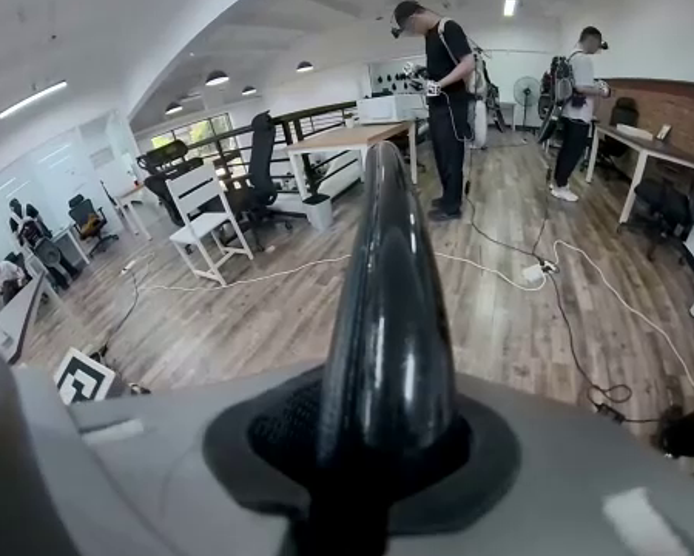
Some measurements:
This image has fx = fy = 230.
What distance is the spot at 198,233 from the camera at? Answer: It's roughly 1546 millimetres from the lens.
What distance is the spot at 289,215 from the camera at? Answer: It's roughly 2458 millimetres from the lens.
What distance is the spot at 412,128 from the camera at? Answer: It's roughly 2179 millimetres from the lens.
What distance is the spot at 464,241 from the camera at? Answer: It's roughly 1590 millimetres from the lens.
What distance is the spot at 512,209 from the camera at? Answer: It's roughly 1801 millimetres from the lens.
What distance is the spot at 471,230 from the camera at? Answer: It's roughly 1680 millimetres from the lens.
